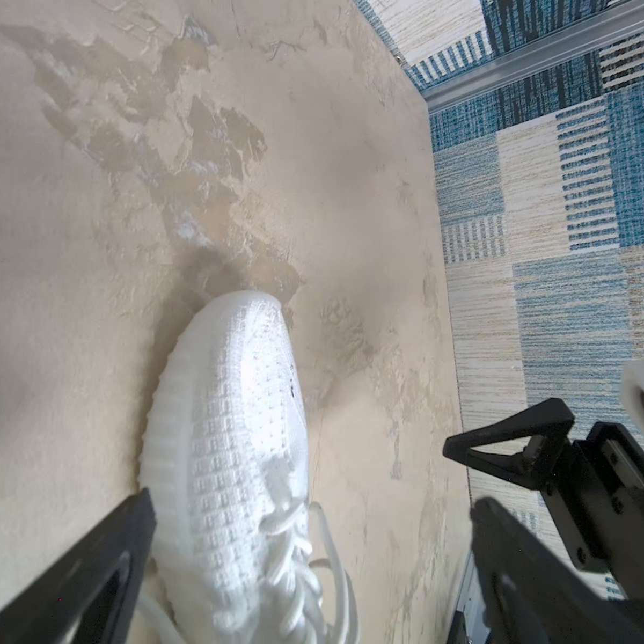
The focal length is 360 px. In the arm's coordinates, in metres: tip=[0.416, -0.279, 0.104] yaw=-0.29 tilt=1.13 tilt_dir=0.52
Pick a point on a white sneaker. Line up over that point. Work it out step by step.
White sneaker: pixel (222, 475)
Going straight down, the gripper lands at: (152, 490)
Offset right in the picture ~ 0.016 m
Offset up in the picture ~ 0.005 m
Picture right, in the arm's axes = (cos(yaw), sin(yaw)) = (cos(-0.29), sin(-0.29)) = (0.958, -0.286)
Picture up, in the arm's axes = (-sin(yaw), cos(yaw)) = (0.286, 0.958)
Move = offset right * picture right + offset up * picture up = 0.016 * (0.958, -0.286) + 0.005 * (0.286, 0.958) = (0.017, 0.000) m
Target = tip + move = (0.416, -0.279) + (0.017, 0.000) = (0.433, -0.279) m
Distance to move = sqrt(0.017**2 + 0.000**2) = 0.017 m
Lined up before moving (within 0.02 m)? 0.017 < 0.02, so yes
